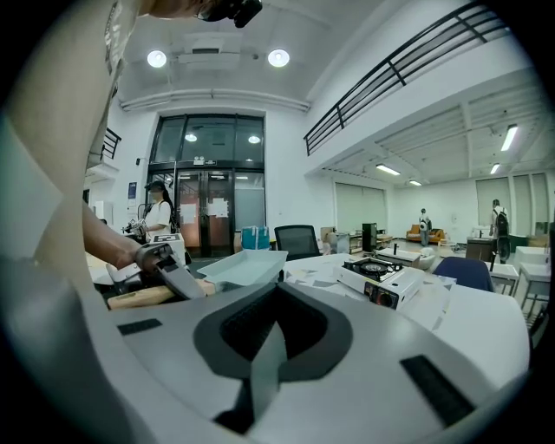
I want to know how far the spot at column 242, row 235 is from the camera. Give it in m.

Around 2.44 m.

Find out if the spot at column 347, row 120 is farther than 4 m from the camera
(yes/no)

No.

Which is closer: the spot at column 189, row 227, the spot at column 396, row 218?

The spot at column 189, row 227, by the look of it.

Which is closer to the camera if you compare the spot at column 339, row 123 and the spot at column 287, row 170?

The nearer one is the spot at column 339, row 123.

